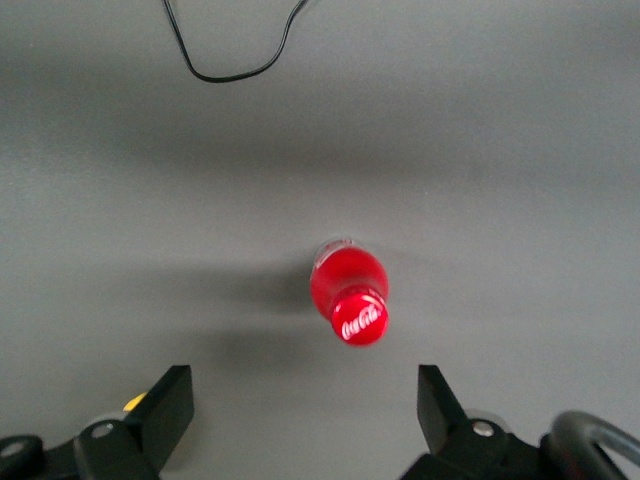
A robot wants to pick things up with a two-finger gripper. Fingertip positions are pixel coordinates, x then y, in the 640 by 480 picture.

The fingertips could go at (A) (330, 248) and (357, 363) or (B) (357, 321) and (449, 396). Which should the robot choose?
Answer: A

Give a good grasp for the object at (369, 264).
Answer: [[312, 257], [404, 338]]

